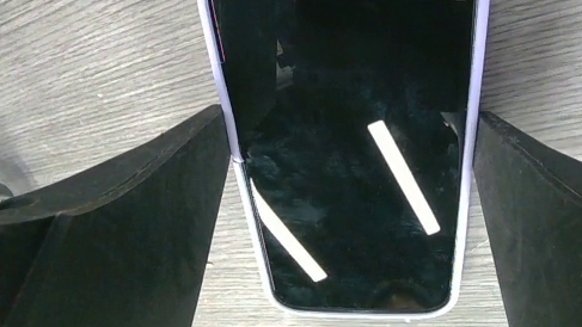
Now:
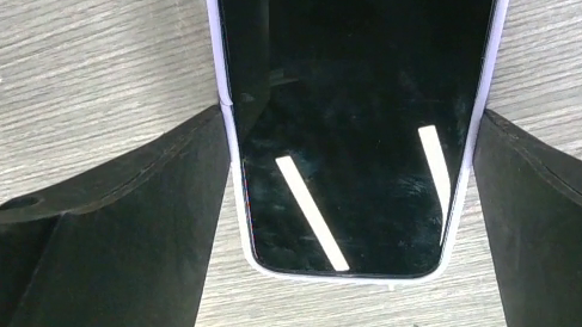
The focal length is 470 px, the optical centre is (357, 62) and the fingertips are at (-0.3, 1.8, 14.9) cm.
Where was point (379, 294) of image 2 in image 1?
[396, 325]
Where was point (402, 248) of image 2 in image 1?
[412, 285]
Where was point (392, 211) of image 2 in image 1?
[398, 251]
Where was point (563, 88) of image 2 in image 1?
[549, 139]
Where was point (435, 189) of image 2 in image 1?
[437, 229]
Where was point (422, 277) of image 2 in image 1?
[435, 311]
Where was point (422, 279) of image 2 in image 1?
[435, 313]
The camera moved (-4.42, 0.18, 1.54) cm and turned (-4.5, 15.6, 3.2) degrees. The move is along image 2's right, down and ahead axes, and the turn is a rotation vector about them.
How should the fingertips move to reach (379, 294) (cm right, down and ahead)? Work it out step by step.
In image 1: (396, 325)
Lens distortion: small
Corrected for the turn = (396, 325) rotated by (4.5, -15.6, -3.2) degrees = (281, 282)
Parallax in x = 281 − 379 = -98 px
Pixels from centre = 281 − 357 = -76 px
Depth = (focal length × move right − pixels from centre × move ahead) / parallax = (470 × (-4.42) − (-76) × 1.54) / (-98) = (-2077.4 − (-117.04)) / (-98) = -1960.36 / (-98) = 20.0 cm
Right of the camera = (x − centre x) × depth / focal length = (379 − 357) × 20.0 / 470 = 0.9 cm
Down from the camera = (y − centre y) × depth / focal length = (294 − 62) × 20.0 / 470 = 9.9 cm
Offset = (right, down, depth) − fingertips = (0.9, 9.9, 20.0) − (-0.3, 1.8, 14.9) = (1.2, 8.1, 5.1) cm
Between the fingers? no
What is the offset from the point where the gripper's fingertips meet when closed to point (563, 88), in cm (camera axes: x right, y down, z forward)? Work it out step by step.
In image 1: (549, 139)
Lens distortion: small
Corrected for the turn = (549, 139) rotated by (4.5, -15.6, -3.2) degrees = (413, 91)
Parallax in x = 413 − 563 = -150 px
Pixels from centre = 413 − 357 = 56 px
Depth = (focal length × move right − pixels from centre × move ahead) / parallax = (470 × (-4.42) − 56 × 1.54) / (-150) = (-2077.4 − 86.24) / (-150) = -2163.64 / (-150) = 14.4 cm
Right of the camera = (x − centre x) × depth / focal length = (563 − 357) × 14.4 / 470 = 6.3 cm
Down from the camera = (y − centre y) × depth / focal length = (88 − 62) × 14.4 / 470 = 0.8 cm
Offset = (right, down, depth) − fingertips = (6.3, 0.8, 14.4) − (-0.3, 1.8, 14.9) = (6.6, -1.0, -0.5) cm
Between the fingers? no
